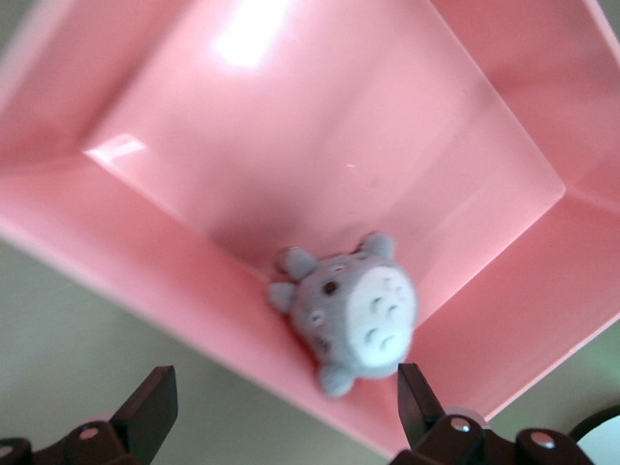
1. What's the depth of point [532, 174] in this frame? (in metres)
It's about 0.297 metres away.
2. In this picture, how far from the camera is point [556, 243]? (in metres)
The camera is 0.292 metres from point [556, 243].
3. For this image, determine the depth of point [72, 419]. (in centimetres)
Around 33.1 centimetres.
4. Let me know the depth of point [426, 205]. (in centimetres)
It's about 29.6 centimetres away.
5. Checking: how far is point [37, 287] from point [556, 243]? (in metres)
~0.399 metres
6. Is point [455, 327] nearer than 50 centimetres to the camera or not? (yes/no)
Yes
